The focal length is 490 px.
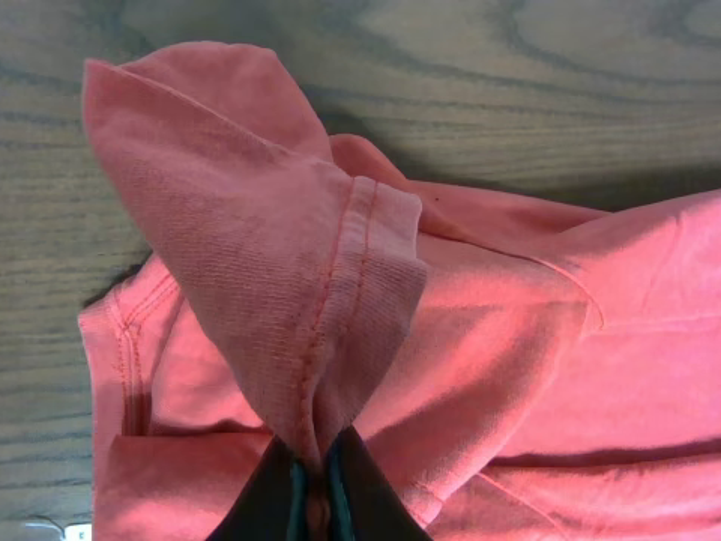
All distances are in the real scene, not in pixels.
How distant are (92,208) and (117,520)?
13.1 cm

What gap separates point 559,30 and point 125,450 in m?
0.302

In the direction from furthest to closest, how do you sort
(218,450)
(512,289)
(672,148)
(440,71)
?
(672,148)
(440,71)
(512,289)
(218,450)

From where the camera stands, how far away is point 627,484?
0.862 feet

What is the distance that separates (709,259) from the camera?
0.884ft

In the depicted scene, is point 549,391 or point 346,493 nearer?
point 346,493

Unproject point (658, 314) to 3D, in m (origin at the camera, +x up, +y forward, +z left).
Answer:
(-0.024, 0.274, -0.159)

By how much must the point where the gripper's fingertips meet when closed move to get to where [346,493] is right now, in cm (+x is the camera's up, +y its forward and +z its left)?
(0.4, -3.0, -0.7)

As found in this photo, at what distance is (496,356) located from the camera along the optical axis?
0.227 metres

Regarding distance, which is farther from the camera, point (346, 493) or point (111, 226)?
point (111, 226)

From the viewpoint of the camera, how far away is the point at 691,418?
28.5cm

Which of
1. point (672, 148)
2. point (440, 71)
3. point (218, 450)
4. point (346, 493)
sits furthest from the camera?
point (672, 148)

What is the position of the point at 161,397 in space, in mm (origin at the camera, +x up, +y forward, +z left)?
(-55, 204, 86)

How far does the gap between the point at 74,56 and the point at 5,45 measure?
2.9 cm

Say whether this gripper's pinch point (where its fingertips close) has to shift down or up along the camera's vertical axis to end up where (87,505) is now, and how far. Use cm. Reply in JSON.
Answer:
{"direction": "down", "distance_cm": 7.1}

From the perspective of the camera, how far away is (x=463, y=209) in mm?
247

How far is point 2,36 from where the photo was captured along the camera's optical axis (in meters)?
0.201

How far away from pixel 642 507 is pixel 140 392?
25.8cm

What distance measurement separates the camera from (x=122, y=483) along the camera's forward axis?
0.180 meters

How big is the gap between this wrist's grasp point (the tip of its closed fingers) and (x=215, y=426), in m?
0.129

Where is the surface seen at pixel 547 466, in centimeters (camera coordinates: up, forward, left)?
(-10.1, 26.0, -9.6)

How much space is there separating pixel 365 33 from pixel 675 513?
0.974ft

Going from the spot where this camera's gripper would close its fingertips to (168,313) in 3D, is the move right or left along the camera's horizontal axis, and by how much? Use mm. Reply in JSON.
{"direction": "left", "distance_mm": 77}

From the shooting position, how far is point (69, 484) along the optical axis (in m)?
0.203

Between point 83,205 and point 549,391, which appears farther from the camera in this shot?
point 549,391

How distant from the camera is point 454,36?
260 mm

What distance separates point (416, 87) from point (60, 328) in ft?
0.677
